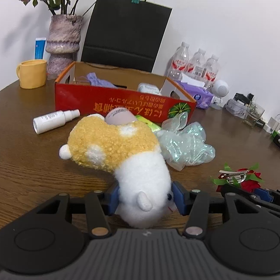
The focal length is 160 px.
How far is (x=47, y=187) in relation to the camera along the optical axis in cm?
17.8

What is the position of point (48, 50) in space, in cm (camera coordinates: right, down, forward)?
(-33.0, -32.1, 44.4)

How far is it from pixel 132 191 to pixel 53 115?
222 millimetres

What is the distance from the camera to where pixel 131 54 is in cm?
49.0

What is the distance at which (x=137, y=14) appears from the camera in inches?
16.12

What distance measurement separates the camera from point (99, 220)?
0.222ft

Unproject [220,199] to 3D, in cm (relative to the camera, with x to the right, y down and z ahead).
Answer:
(5.4, 4.0, 9.4)

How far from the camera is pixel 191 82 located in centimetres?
57.4

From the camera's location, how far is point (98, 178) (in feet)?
0.705

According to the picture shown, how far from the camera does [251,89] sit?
690 millimetres

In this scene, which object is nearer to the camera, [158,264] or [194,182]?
[158,264]

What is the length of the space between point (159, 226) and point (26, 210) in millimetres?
164

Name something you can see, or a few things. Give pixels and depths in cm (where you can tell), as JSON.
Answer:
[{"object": "box", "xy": [125, 105]}, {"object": "film bag", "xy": [188, 144]}, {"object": "plush", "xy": [114, 146], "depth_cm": 15.1}]

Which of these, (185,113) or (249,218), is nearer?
(249,218)

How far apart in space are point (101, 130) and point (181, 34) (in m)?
0.618

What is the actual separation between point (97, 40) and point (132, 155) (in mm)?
483

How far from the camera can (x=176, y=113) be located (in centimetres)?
38.1

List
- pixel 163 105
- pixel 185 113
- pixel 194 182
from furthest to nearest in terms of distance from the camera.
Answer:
pixel 163 105
pixel 185 113
pixel 194 182
